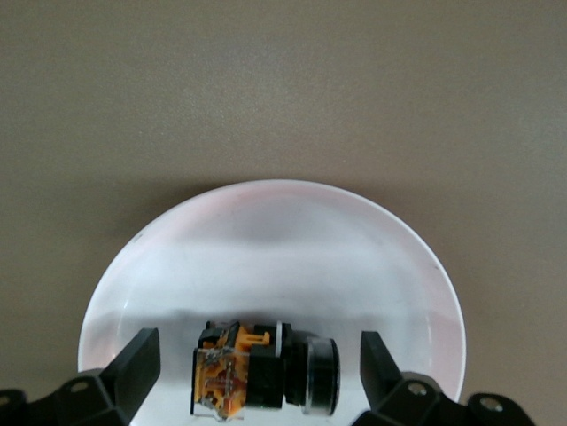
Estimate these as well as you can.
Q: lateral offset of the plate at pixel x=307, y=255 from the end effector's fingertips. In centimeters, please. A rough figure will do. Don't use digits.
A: Right: two centimetres
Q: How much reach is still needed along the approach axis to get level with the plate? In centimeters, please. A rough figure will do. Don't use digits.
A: One centimetre
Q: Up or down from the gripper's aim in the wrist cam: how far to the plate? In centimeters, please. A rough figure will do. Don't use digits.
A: Up: four centimetres
